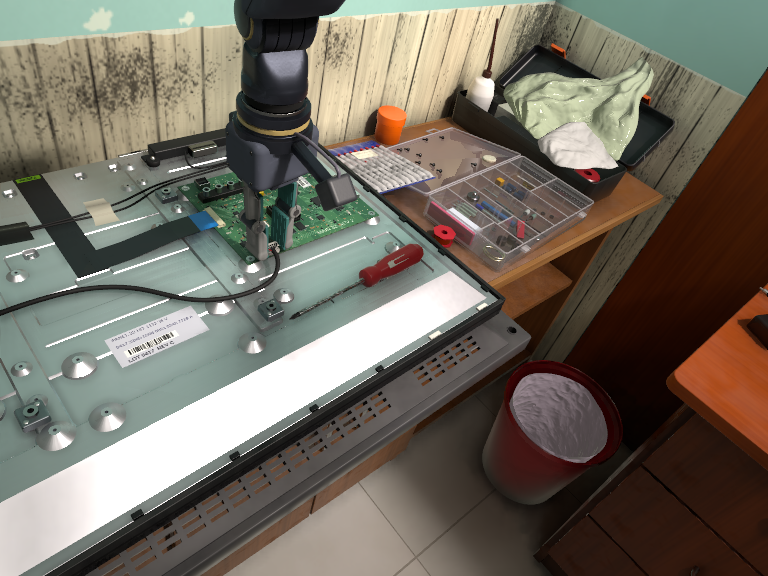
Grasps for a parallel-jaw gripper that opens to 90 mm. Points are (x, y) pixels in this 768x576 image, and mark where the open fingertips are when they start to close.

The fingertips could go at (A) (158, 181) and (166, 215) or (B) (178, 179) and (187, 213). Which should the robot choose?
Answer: A

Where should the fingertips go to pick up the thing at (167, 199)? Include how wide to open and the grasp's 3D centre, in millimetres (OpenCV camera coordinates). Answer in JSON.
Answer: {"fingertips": [[161, 183], [170, 212]], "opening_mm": 56, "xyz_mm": [-253, -105, 638]}

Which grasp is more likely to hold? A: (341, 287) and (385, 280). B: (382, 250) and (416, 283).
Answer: B

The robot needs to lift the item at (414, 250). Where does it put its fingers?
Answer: [[347, 274], [372, 297]]

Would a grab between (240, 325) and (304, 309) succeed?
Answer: No

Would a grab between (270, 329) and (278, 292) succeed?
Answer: Yes

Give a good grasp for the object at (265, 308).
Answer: [[249, 316], [284, 300]]

